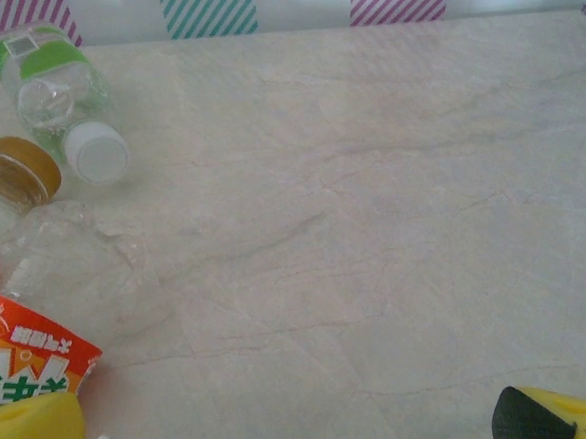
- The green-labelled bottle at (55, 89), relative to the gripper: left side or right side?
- Left.
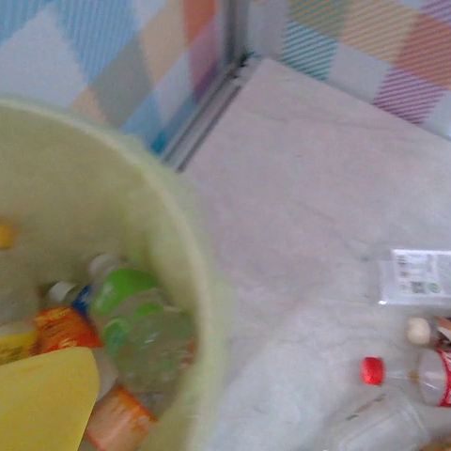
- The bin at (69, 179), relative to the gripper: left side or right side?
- Left.
